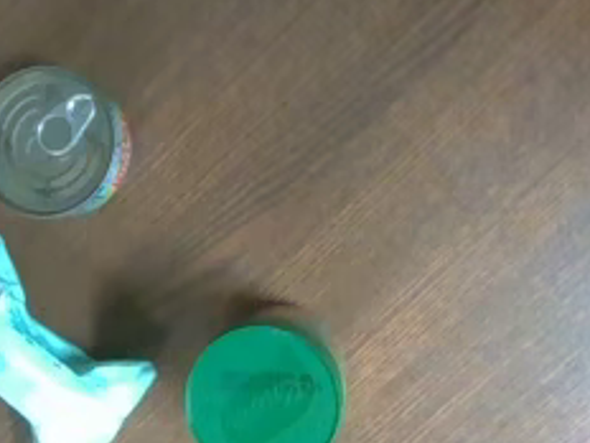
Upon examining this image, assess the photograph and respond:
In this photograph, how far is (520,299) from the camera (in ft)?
1.379

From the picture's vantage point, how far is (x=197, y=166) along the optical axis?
43.2 centimetres

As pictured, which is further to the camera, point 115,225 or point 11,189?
point 115,225

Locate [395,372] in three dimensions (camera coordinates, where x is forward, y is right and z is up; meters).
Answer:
(0.425, 0.049, -0.077)

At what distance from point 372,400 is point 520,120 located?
157 millimetres

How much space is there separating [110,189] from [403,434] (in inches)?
7.60

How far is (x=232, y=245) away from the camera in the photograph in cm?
43.1

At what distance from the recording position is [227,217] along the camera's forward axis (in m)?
0.431

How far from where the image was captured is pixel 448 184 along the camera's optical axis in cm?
42.3

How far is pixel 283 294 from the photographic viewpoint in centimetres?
42.9

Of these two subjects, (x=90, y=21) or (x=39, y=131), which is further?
(x=90, y=21)

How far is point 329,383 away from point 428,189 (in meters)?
0.126

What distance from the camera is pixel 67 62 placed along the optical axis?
17.19 inches

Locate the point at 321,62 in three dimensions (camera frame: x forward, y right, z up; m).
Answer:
(0.427, 0.012, 0.081)

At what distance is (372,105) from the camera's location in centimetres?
42.5

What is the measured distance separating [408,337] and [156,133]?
167 millimetres

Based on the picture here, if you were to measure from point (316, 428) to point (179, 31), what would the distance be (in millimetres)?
217

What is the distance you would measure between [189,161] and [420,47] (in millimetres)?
131

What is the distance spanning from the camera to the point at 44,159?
0.405 metres

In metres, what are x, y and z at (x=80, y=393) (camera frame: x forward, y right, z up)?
(0.400, -0.107, -0.085)
